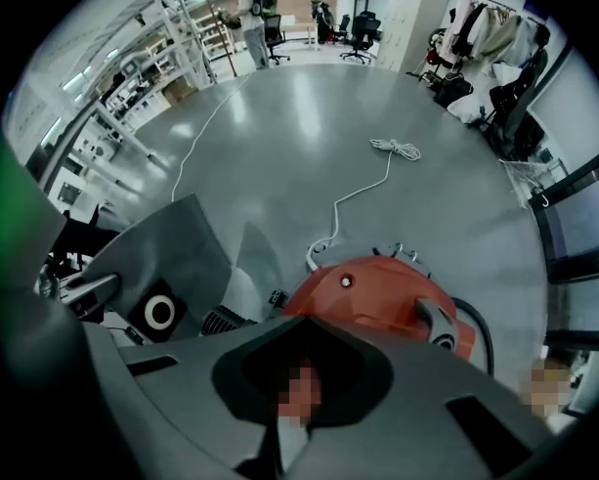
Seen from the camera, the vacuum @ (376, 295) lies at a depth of 4 inches.
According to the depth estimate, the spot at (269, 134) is 30 inches from the camera.
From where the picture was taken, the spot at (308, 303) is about 5 inches away.
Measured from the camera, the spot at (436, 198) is 23 inches away.
